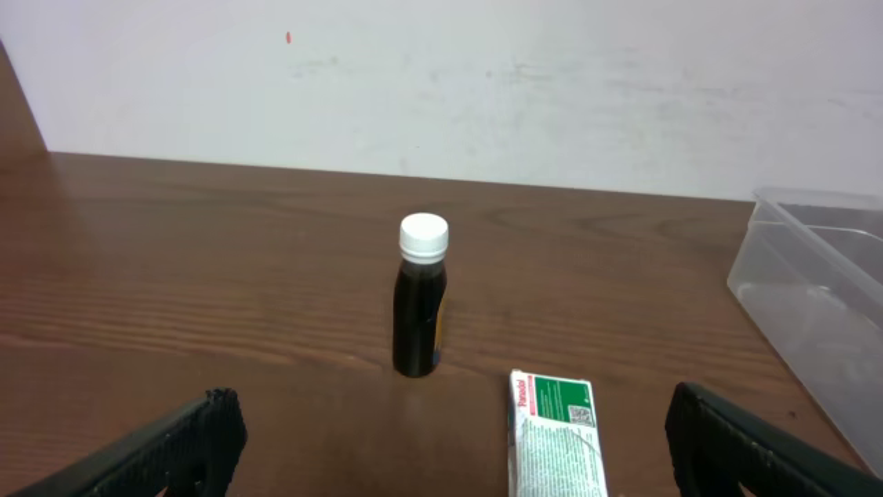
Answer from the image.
To be level with the white cap, the gripper must still advance 17.3 cm.
Measured from the fingertips, the green-and-white box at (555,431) is 18.0 cm away.
To be in line with the white cap, the fingertips should slide 1.2 cm left.
